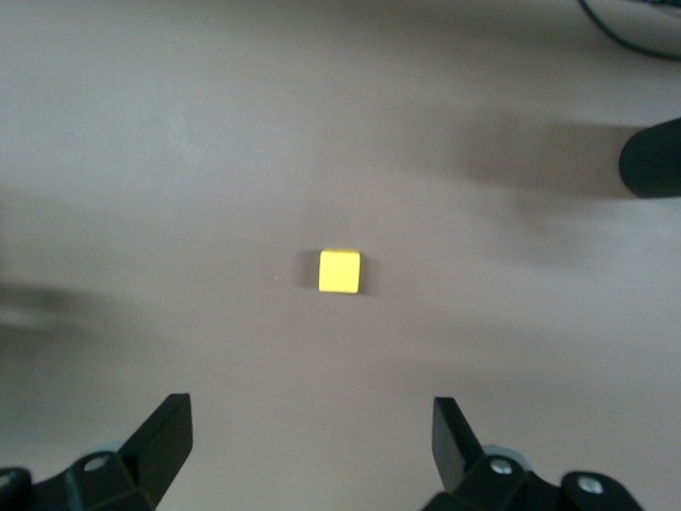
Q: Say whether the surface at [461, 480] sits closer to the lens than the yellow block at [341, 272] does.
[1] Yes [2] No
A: [1] Yes
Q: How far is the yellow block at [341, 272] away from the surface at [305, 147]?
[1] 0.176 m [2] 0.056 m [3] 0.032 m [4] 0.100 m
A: [1] 0.176 m
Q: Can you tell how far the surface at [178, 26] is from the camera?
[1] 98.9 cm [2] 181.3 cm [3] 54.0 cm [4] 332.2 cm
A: [3] 54.0 cm
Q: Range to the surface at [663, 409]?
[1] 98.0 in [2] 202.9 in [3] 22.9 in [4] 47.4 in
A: [3] 22.9 in
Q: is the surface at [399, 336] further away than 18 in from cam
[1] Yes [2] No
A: [1] Yes
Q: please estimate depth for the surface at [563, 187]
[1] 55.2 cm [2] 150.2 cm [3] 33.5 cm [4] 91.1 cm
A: [1] 55.2 cm
